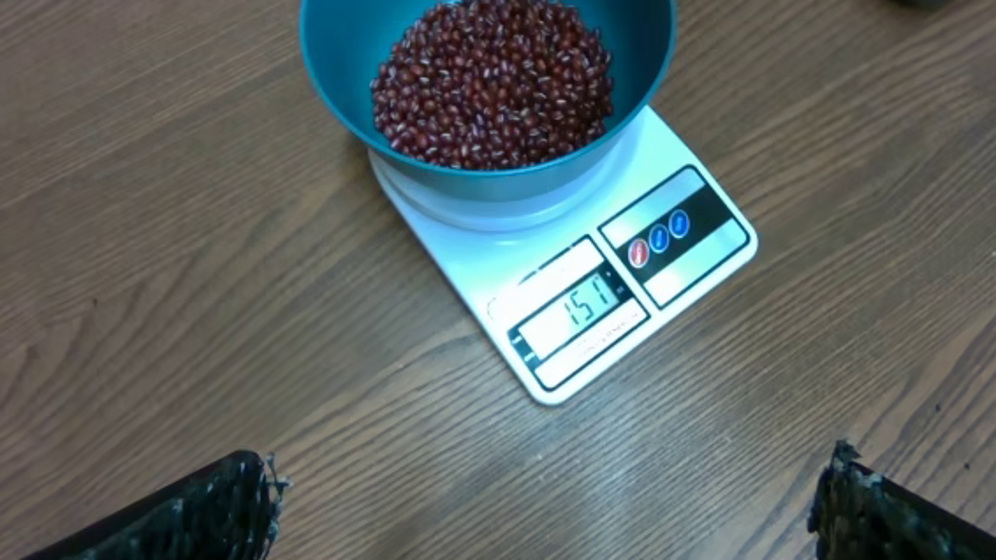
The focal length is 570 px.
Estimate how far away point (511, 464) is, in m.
0.29
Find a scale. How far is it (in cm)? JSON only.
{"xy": [576, 265], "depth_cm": 30.3}
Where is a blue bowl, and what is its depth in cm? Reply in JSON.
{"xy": [365, 2], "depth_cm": 28.7}
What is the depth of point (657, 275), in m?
0.31
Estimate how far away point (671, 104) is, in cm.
35.9
